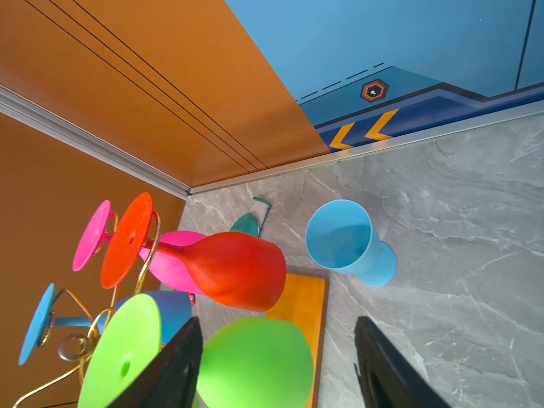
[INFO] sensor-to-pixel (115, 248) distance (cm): 21
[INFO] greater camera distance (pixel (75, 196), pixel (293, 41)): pixel (75, 196)
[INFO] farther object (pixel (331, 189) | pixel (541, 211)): pixel (331, 189)
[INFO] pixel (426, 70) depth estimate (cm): 34
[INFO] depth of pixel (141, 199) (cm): 21
